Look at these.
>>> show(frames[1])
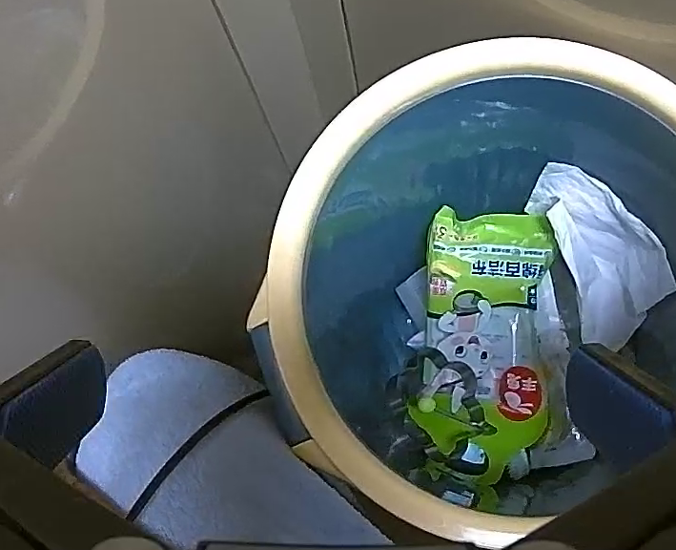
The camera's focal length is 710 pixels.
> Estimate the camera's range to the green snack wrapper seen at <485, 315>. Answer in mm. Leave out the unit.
539
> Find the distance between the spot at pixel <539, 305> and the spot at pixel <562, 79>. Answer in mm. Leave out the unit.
188
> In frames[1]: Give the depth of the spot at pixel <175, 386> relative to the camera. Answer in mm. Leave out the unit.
382
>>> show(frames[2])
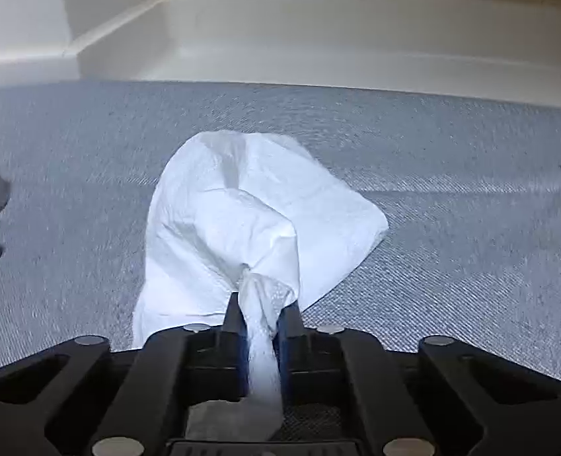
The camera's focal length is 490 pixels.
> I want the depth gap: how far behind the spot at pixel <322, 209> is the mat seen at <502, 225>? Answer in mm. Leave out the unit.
25
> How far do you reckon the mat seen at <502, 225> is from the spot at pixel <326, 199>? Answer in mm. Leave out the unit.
81
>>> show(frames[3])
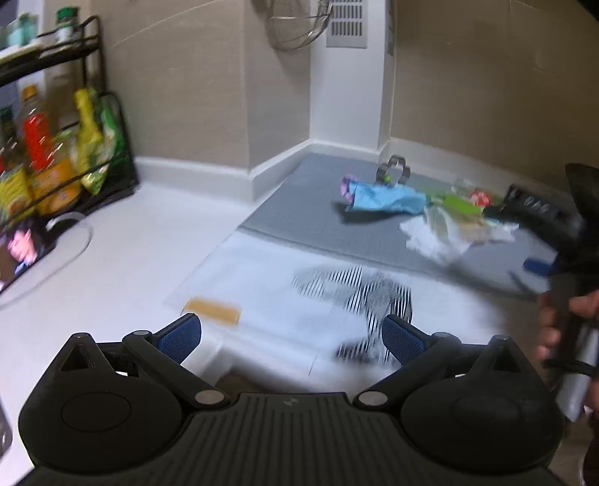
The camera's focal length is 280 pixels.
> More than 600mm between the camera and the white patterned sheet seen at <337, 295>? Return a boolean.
False
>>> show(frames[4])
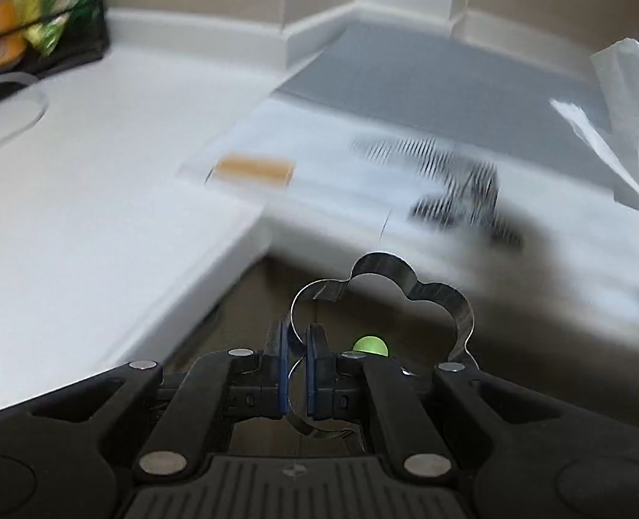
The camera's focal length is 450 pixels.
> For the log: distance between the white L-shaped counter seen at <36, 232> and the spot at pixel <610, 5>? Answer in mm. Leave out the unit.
847
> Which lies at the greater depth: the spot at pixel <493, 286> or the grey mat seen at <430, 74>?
grey mat seen at <430, 74>
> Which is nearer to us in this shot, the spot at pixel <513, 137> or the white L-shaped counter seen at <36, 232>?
white L-shaped counter seen at <36, 232>
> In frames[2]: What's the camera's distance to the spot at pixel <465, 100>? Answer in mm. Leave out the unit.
276
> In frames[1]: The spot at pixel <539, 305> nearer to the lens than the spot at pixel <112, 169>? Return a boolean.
False
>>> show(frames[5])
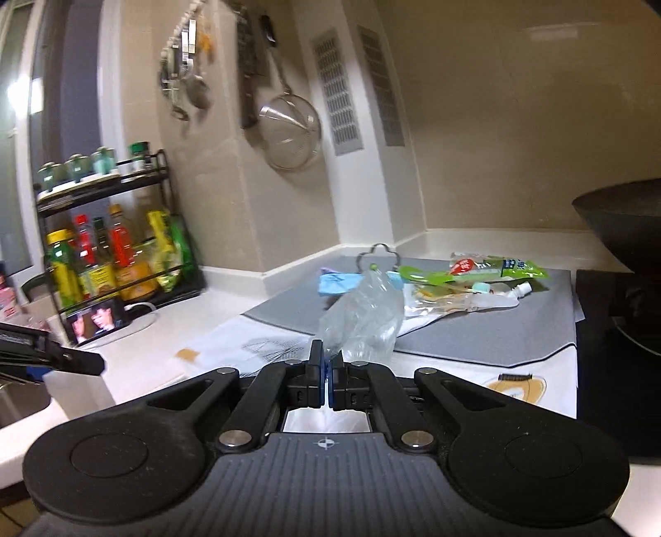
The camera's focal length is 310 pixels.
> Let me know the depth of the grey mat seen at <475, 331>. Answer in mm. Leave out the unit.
337
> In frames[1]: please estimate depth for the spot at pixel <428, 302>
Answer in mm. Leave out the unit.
556
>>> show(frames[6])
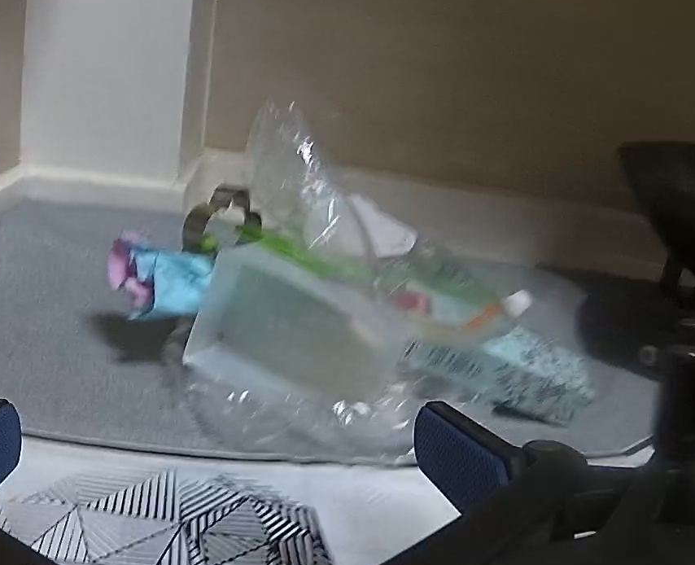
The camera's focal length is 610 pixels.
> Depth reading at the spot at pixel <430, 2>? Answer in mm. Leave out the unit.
604
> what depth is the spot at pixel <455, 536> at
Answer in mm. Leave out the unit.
76
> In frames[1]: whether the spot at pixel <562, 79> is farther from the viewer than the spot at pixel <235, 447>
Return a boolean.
True
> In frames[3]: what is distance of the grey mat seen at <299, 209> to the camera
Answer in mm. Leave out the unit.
414
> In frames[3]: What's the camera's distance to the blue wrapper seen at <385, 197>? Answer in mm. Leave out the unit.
368
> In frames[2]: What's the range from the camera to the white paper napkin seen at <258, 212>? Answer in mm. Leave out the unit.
150
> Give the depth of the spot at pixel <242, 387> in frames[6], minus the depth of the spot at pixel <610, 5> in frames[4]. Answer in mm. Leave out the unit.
-238
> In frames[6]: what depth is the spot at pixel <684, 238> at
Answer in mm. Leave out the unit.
466
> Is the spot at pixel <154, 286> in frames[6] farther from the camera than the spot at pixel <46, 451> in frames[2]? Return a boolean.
True
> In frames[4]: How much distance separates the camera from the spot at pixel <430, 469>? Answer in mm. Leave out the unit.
61
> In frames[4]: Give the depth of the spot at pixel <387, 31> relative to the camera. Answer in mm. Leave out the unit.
590
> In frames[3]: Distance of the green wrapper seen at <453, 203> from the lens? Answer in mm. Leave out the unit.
370
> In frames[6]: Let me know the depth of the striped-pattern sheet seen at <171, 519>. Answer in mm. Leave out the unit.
201
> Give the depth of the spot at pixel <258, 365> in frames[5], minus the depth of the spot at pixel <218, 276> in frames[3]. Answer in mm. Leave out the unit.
46
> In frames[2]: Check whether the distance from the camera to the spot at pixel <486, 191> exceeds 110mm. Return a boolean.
True
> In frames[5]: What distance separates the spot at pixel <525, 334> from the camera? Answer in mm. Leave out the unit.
291
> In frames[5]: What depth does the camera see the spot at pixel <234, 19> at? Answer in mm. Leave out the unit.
459
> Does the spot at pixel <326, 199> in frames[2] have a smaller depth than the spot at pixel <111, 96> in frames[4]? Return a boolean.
True
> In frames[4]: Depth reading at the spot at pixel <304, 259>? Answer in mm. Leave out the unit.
332
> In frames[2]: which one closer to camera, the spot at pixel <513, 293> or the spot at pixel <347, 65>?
spot at pixel <513, 293>
